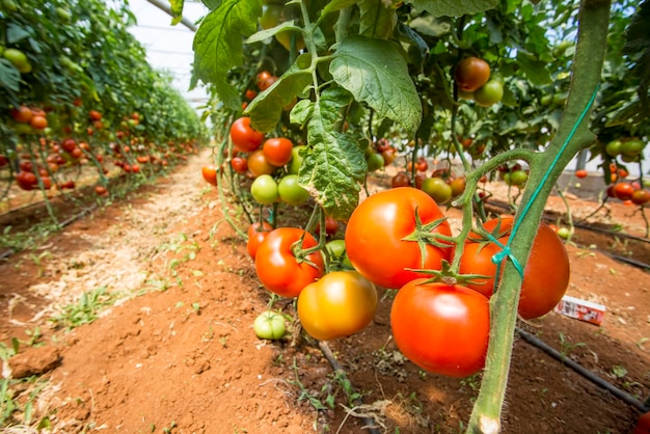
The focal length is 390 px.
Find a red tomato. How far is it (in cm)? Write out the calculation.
Pixel: (535, 271)
Endpoints: (465, 248), (568, 283)
Apparent size = sqrt((568 - 465)**2 + (283 - 248)**2) = 109 px
True size ~ 8.0 cm
Depth = focal length * true size / apparent size = 390 * 8.0 / 109 = 28.6 cm
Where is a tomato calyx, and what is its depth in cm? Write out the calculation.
Pixel: (451, 275)
Endpoints: (408, 269), (488, 277)
Apparent size = sqrt((488 - 408)**2 + (277 - 269)**2) = 80 px
True size ~ 5.6 cm
Depth = focal length * true size / apparent size = 390 * 5.6 / 80 = 27.3 cm
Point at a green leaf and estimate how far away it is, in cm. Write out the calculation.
Pixel: (332, 159)
Endpoints: (326, 90), (337, 218)
Apparent size = sqrt((337 - 326)**2 + (218 - 90)**2) = 128 px
True size ~ 11.5 cm
Depth = focal length * true size / apparent size = 390 * 11.5 / 128 = 35.0 cm
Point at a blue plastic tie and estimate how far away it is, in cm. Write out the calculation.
Pixel: (530, 204)
Endpoints: (494, 289), (598, 85)
Apparent size = sqrt((598 - 494)**2 + (289 - 85)**2) = 229 px
True size ~ 14.3 cm
Depth = focal length * true size / apparent size = 390 * 14.3 / 229 = 24.4 cm
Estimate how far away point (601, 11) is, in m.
0.244
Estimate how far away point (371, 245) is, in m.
0.310
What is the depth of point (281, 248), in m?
0.458
